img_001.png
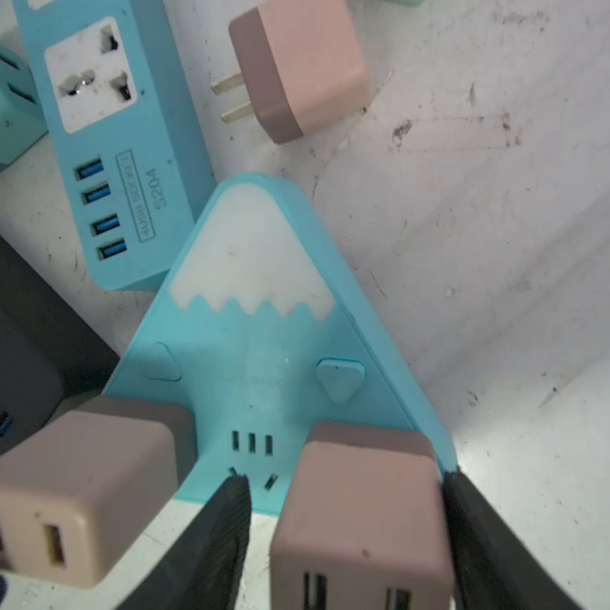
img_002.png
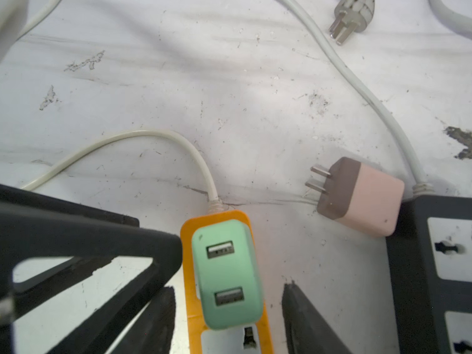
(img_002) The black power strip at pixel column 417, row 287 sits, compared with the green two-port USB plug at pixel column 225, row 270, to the right in the photo.
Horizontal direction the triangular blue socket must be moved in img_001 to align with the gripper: right.
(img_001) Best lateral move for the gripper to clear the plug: right.
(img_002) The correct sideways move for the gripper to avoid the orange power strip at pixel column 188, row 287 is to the right.
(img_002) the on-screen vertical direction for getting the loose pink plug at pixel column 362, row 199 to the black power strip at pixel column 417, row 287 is down
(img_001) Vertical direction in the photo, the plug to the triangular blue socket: down.
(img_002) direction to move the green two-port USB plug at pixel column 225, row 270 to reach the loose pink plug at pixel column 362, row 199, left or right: right
